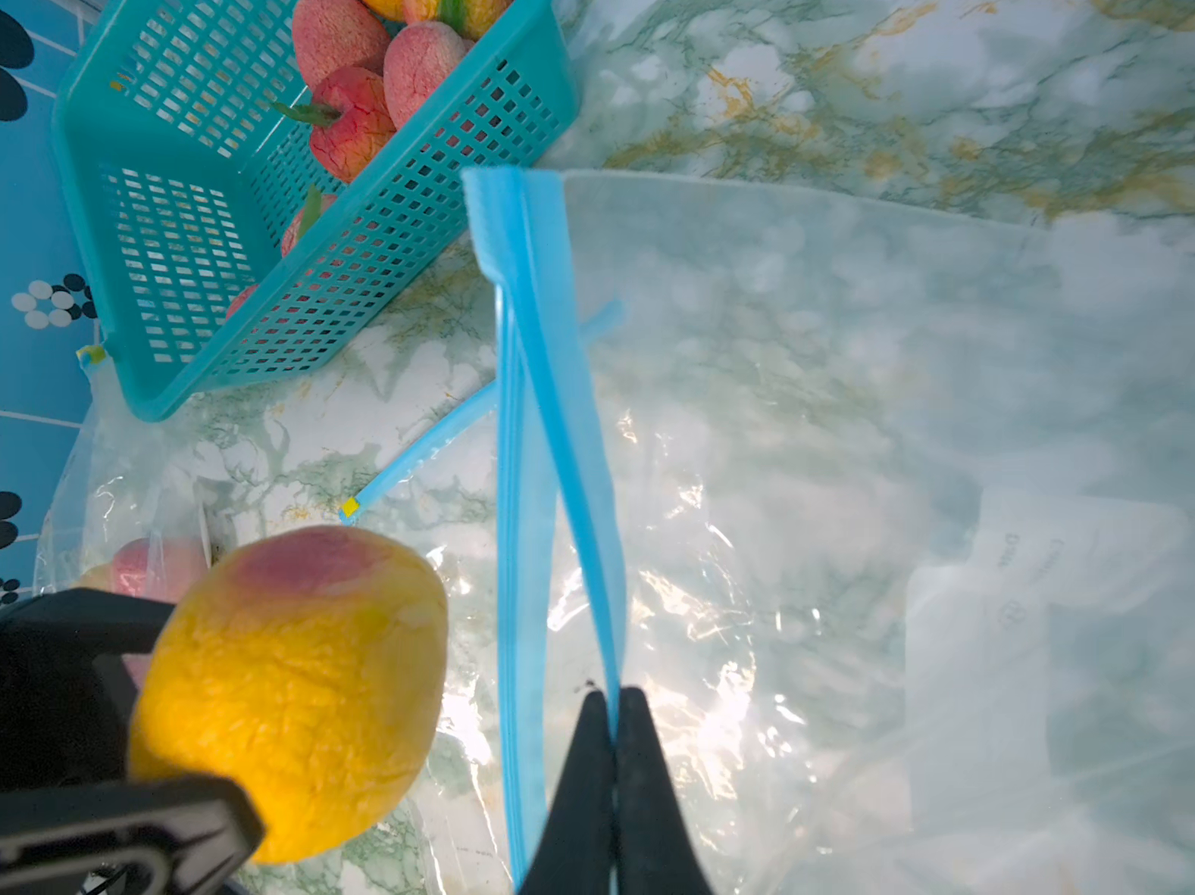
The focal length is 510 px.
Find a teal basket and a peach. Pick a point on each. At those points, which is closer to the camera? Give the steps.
Teal basket: pixel (189, 170), depth ≈ 41.6 cm
Peach: pixel (340, 38), depth ≈ 32.8 cm
Depths: 32.8 < 41.6
Closer: peach
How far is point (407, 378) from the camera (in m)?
0.357
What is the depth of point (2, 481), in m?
0.510
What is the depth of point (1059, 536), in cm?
21.8
